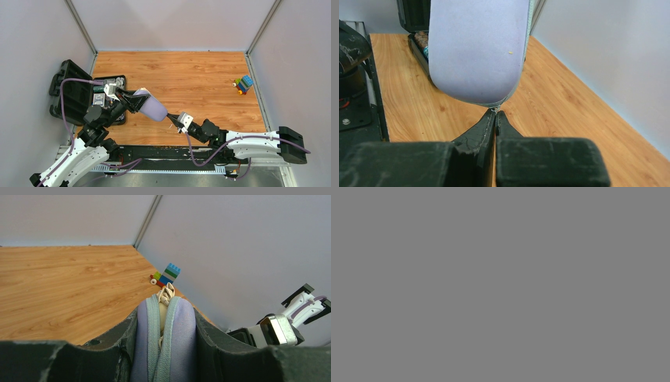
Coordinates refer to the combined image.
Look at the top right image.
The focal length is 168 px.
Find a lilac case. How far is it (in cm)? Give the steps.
Location: (476, 50)
Endpoints: (428, 50), (524, 57)
Apparent size = √((524 − 428)² + (57 − 50)²) = 96 px
True size ≈ 6.4 cm
Depth = focal length × true size / apparent size = 168 × 6.4 / 96 = 11.2 cm
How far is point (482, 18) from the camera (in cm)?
10.2
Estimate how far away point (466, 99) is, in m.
0.116
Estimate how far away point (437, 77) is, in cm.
11.2
